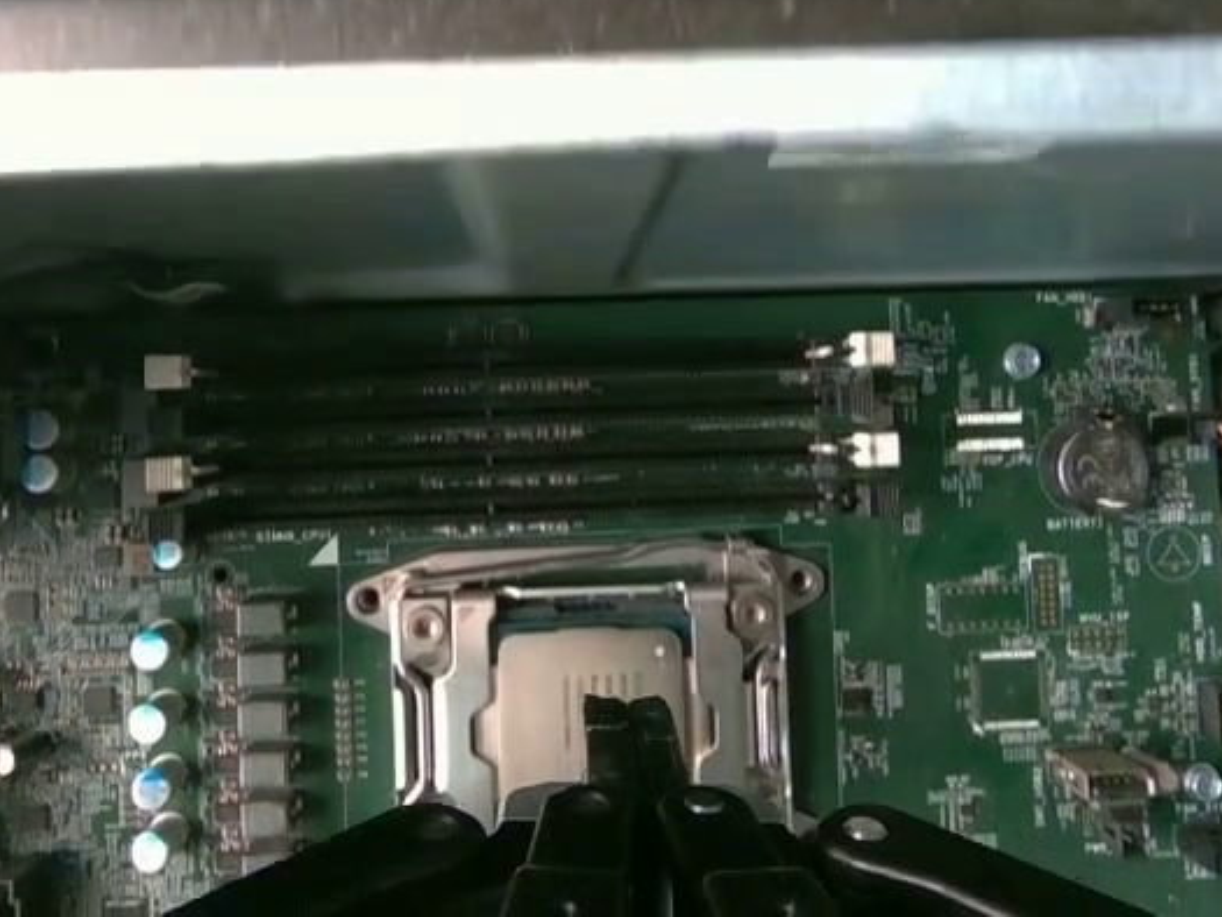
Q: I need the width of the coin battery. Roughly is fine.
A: approx. 0.02 metres
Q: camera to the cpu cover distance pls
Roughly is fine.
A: approx. 0.19 metres
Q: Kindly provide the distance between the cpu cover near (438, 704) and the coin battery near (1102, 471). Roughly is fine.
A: approx. 0.15 metres
